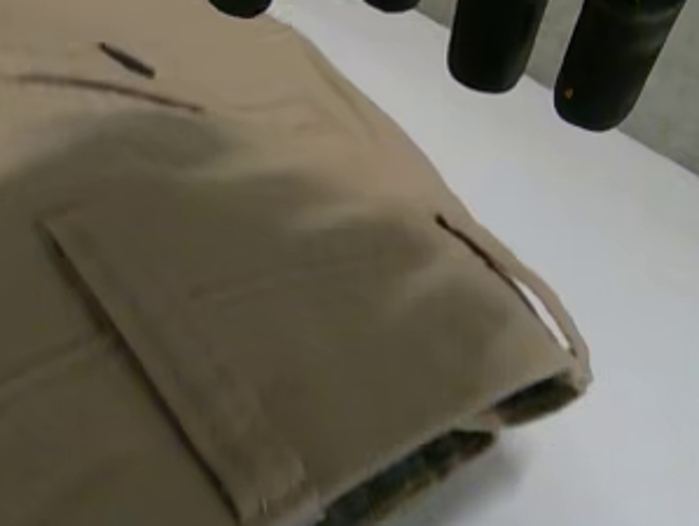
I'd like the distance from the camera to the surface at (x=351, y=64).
59.1 centimetres
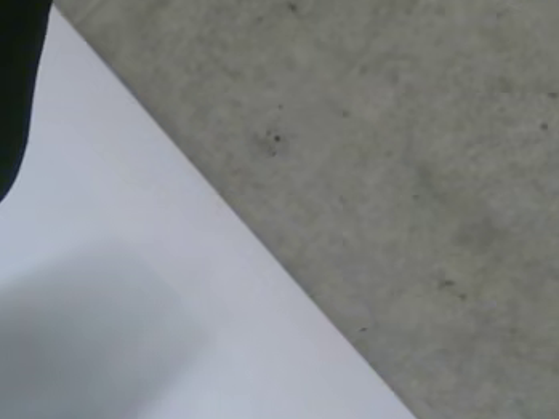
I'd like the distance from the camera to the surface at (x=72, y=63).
56.5 centimetres
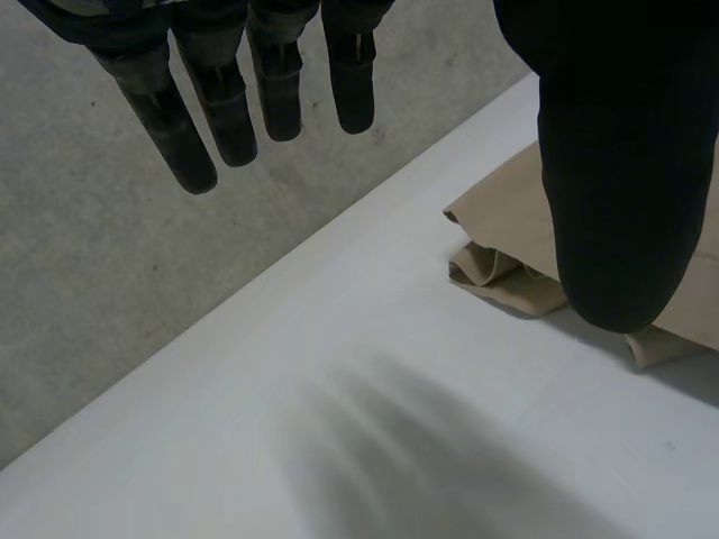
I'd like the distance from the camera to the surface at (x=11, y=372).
57.3 centimetres
